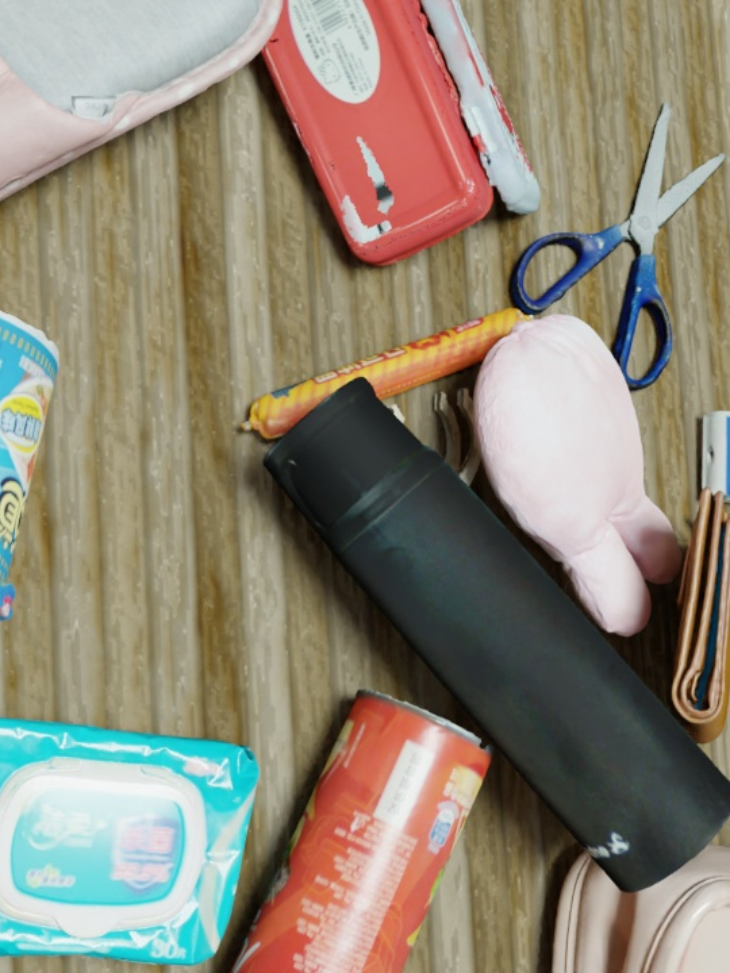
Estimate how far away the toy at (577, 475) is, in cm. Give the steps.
Edges: (522, 321), (626, 636)
True span parallel to the image plane ~ 16.2 cm
Span in the image = sqrt((626 - 522)**2 + (636 - 321)**2) = 332 px
Focal length ~ 1240 px
Depth = focal length * true span / span in the image = 1240 * 16.2 / 332 = 60.5 cm
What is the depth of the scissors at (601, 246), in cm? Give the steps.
Edges: (667, 106), (521, 312)
True span parallel to the image plane ~ 13.6 cm
Span in the image = sqrt((667 - 521)**2 + (312 - 106)**2) = 252 px
Depth = focal length * true span / span in the image = 1240 * 13.6 / 252 = 66.9 cm
